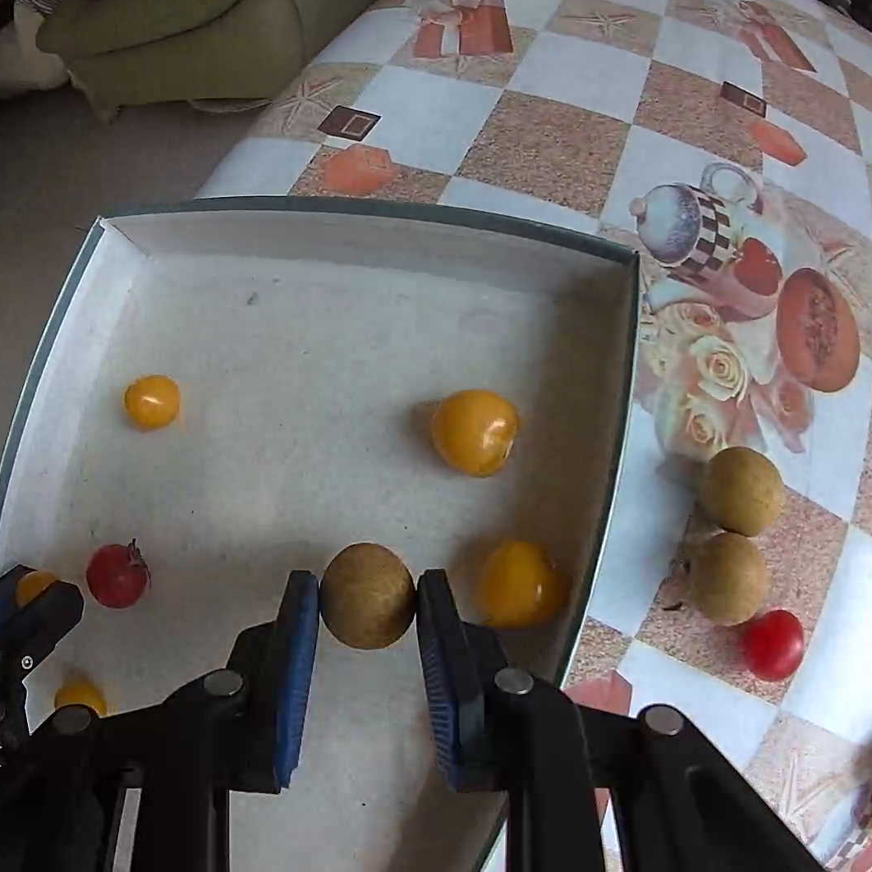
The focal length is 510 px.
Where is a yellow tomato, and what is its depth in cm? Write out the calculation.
Location: (475, 424)
Edges: (458, 469), (487, 390)
Apparent size = sqrt((487 - 458)^2 + (469 - 390)^2) = 84 px
True size: about 2.3 cm
Distance = focal length * true size / apparent size = 510 * 2.3 / 84 = 14.0 cm
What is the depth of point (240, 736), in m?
0.069
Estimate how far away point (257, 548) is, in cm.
16.4
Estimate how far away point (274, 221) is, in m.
0.163
